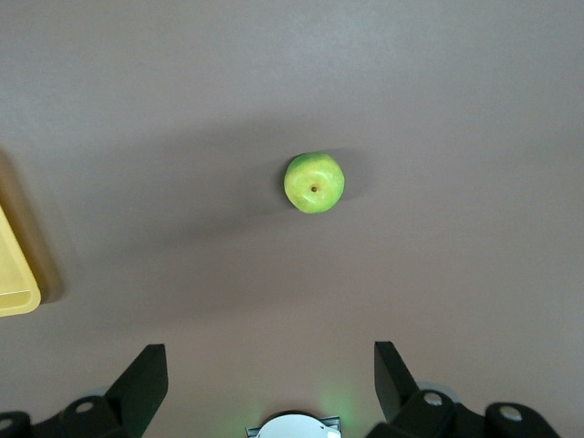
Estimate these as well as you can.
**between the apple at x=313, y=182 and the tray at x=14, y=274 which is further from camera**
The tray

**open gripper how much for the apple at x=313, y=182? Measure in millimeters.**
78 mm

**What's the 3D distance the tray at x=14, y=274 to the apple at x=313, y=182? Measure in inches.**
19.6 in

